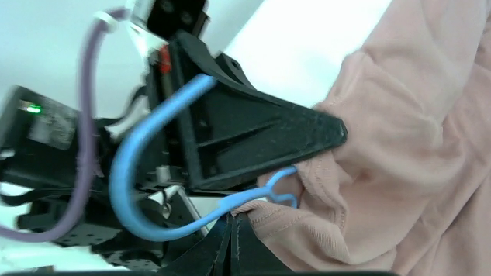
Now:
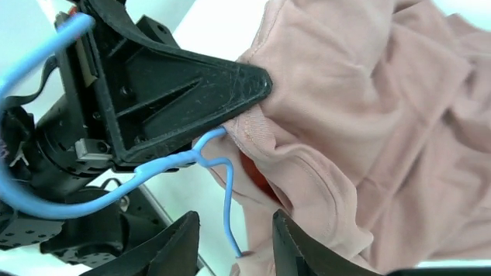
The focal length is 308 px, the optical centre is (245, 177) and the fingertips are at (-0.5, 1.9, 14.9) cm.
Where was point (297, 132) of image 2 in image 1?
[358, 174]
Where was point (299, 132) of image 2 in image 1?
[360, 175]
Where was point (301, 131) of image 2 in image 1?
[362, 174]
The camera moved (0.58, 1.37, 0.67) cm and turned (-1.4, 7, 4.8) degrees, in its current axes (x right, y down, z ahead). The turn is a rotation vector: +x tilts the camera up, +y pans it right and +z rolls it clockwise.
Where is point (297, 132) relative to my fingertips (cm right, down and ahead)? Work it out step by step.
In image 1: (358, 174)
Lens distortion: small
Corrected for the turn = (358, 174) rotated by (1.4, -7, -4.8) degrees = (316, 159)
Shift in y = 159 - 132 = 27 px
Pixels from centre = 159 - 177 = -18 px
Depth = (focal length * move down - pixels from centre * move ahead) / shift = (308 * 1.37 - (-18) * 0.67) / 27 = (421.96 - (-12.06)) / 27 = 434.02 / 27 = 16.1 cm
Right of the camera = (x - centre x) * depth / focal length = (297 - 245) * 16.1 / 308 = 2.7 cm
Down from the camera = (y - centre y) * depth / focal length = (132 - 177) * 16.1 / 308 = -2.4 cm
From the fingertips = (right, down, depth) - fingertips = (2.7, -2.4, 16.1) - (-0.5, 1.9, 14.9) = (3.2, -4.3, 1.2) cm
Would closing now pinch that exact spot? no
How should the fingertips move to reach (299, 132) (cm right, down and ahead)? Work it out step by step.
In image 1: (360, 175)
Lens distortion: small
Corrected for the turn = (360, 175) rotated by (1.4, -7, -4.8) degrees = (318, 160)
Shift in y = 160 - 132 = 28 px
Pixels from centre = 160 - 177 = -17 px
Depth = (focal length * move down - pixels from centre * move ahead) / shift = (308 * 1.37 - (-17) * 0.67) / 28 = (421.96 - (-11.39)) / 28 = 433.35 / 28 = 15.5 cm
Right of the camera = (x - centre x) * depth / focal length = (299 - 245) * 15.5 / 308 = 2.7 cm
Down from the camera = (y - centre y) * depth / focal length = (132 - 177) * 15.5 / 308 = -2.3 cm
From the fingertips = (right, down, depth) - fingertips = (2.7, -2.3, 15.5) - (-0.5, 1.9, 14.9) = (3.2, -4.2, 0.6) cm
Would closing now pinch that exact spot? no
